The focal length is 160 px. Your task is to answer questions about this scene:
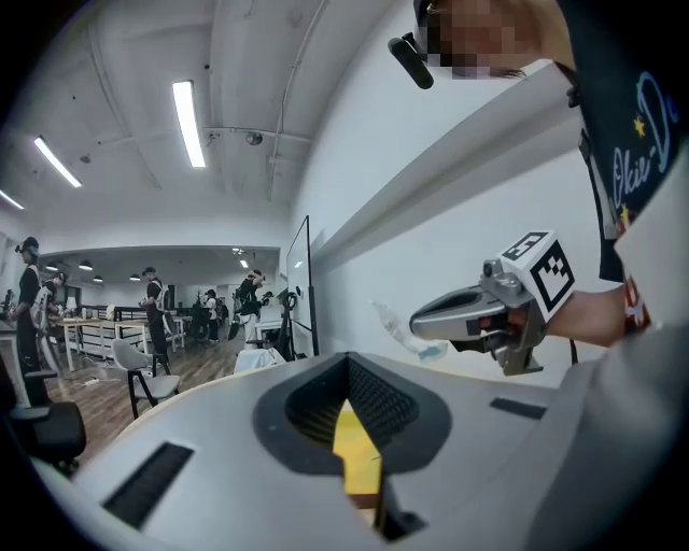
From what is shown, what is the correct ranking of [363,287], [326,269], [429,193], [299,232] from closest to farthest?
[429,193], [363,287], [299,232], [326,269]

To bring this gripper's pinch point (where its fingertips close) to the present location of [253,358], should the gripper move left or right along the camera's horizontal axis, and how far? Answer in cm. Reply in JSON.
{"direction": "left", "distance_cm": 74.0}

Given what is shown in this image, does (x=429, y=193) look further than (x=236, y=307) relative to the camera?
No

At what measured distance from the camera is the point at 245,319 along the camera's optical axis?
2242 millimetres

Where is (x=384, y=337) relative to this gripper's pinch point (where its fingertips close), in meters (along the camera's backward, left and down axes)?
(-0.780, -0.218, 0.306)

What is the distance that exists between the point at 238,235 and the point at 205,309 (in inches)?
86.00

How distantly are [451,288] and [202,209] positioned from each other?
3.842 meters

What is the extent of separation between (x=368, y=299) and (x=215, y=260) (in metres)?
5.108

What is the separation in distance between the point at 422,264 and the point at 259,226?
10.150ft

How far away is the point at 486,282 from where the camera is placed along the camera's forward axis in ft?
0.564

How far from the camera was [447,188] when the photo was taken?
0.545 m

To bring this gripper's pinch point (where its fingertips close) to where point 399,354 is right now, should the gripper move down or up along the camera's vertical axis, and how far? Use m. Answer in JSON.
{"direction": "down", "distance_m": 0.365}

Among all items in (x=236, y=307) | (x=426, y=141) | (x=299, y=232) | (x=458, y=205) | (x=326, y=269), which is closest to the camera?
(x=426, y=141)

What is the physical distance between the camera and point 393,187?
0.641 m

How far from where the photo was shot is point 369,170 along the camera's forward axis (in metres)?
0.725

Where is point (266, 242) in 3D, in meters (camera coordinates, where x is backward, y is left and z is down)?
(-2.884, 1.505, -0.620)

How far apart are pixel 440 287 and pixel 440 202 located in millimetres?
349

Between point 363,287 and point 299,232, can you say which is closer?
point 363,287

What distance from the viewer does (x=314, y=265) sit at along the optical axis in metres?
1.987

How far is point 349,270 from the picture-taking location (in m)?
1.256

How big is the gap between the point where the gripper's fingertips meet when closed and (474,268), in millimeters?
580

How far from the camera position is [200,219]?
235.3cm

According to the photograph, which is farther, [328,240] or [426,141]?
[328,240]

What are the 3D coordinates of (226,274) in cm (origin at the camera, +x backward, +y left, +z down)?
(-424.3, 356.4, -0.6)

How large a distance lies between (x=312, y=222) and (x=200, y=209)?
8.608 ft

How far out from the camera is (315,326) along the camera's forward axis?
3.555ft

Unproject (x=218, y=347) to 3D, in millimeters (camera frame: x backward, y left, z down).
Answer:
(-3152, 3086, 1745)
